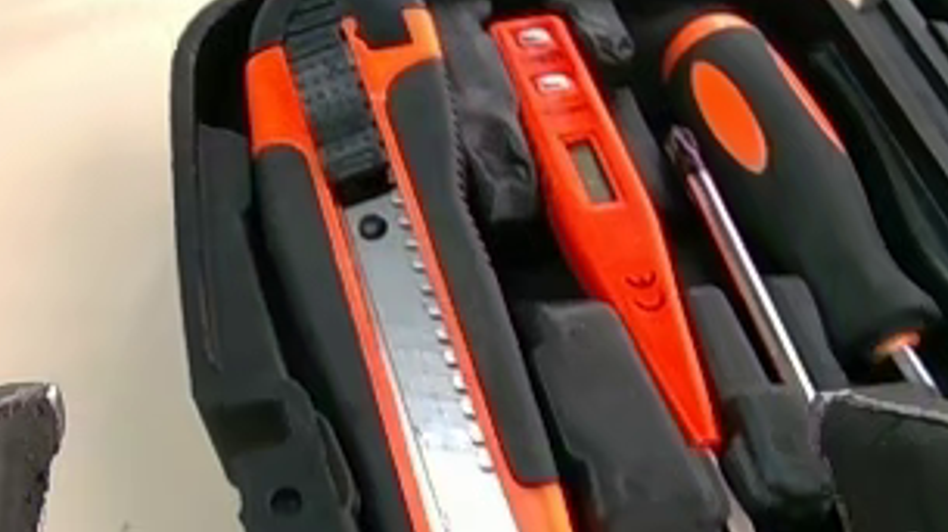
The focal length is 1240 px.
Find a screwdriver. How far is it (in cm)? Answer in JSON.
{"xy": [778, 160], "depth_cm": 23.4}
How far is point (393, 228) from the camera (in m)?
0.215
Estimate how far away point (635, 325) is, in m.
0.213
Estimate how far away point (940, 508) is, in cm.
8.4
